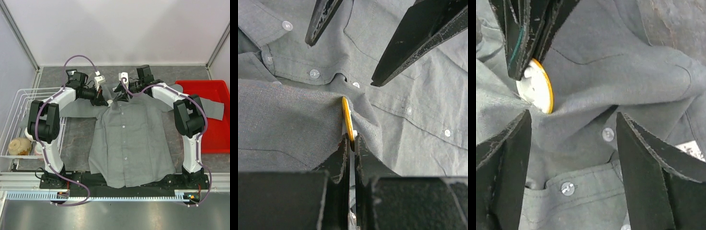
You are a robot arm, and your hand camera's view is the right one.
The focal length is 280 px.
The brooch at pixel (537, 86): nearer than 30 millimeters to the end effector's fingertips? Return JSON. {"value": false}
